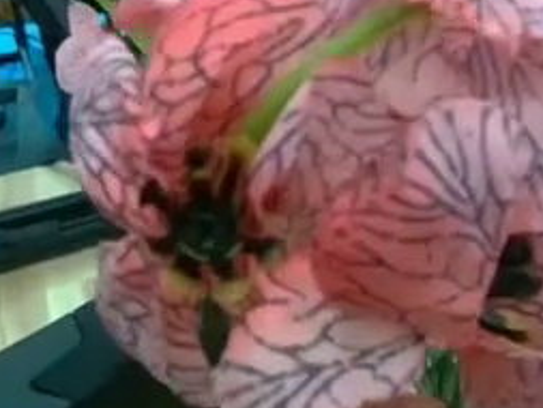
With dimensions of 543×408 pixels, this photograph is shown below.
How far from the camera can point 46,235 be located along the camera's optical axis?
65.1 cm

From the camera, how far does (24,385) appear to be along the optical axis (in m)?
0.065

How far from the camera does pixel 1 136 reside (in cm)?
290.6

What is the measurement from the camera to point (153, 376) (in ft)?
0.247

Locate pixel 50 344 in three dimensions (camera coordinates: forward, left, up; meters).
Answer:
(0.072, 0.021, -0.013)

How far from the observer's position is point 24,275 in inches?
25.13

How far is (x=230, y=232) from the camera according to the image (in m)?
0.068

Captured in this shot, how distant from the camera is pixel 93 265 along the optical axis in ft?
2.087

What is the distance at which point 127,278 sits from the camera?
0.244ft

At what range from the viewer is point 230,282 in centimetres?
6.9
